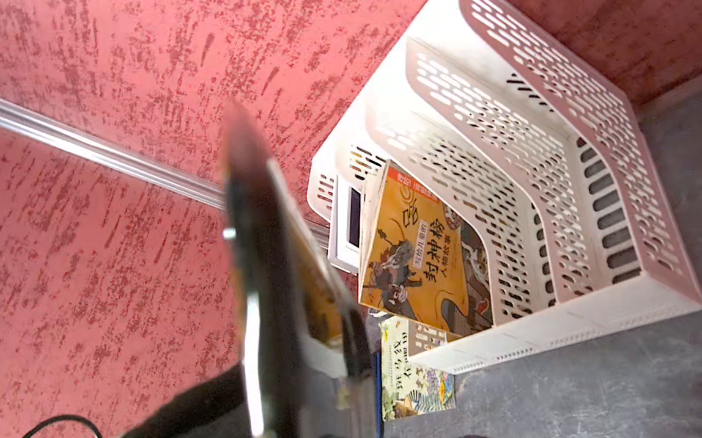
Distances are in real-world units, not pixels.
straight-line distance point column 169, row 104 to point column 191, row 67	109mm
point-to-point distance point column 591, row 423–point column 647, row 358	84mm
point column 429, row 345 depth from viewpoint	606mm
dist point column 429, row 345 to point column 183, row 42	519mm
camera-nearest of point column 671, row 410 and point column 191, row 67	point column 671, row 410
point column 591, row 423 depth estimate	419mm
